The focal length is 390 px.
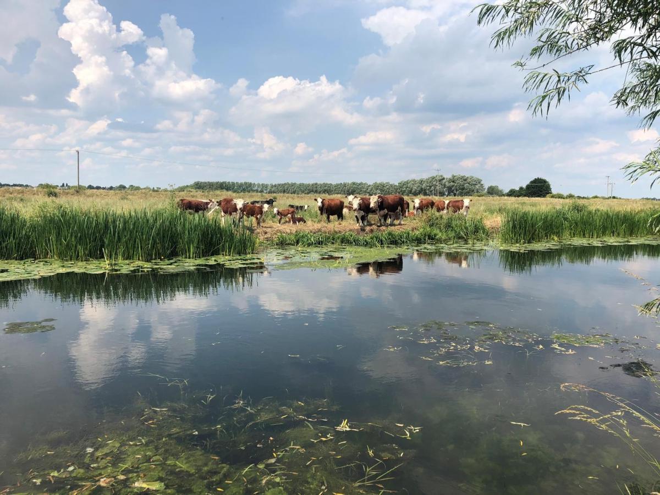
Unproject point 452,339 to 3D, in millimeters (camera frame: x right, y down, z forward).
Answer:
(1651, 1230, 5297)

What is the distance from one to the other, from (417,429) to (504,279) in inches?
283

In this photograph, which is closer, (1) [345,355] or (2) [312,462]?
(2) [312,462]

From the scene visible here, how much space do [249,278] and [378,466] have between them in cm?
698

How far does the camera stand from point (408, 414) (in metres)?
3.40

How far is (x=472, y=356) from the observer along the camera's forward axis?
4.70 meters

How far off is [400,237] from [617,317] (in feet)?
35.2

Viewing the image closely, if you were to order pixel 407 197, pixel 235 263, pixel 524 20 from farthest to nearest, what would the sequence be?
pixel 407 197 → pixel 235 263 → pixel 524 20

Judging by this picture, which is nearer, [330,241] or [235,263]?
[235,263]

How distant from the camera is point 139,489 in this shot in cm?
252

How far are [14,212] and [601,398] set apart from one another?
53.2 ft

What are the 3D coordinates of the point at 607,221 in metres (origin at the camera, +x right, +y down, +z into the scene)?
(14.00, -1.29, 19.91)

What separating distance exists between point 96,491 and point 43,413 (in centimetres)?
138

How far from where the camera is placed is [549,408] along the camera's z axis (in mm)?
3555

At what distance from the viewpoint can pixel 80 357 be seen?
460cm

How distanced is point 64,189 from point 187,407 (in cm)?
5965

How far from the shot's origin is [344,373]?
4.21 m

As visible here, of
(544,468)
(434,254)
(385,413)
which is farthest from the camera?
(434,254)

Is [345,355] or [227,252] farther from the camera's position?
[227,252]

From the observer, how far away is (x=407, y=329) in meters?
5.65

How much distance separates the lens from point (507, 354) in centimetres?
479

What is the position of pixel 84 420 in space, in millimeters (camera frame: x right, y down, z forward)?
(-2054, 1447, 3299)

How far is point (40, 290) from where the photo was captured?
8.02 meters
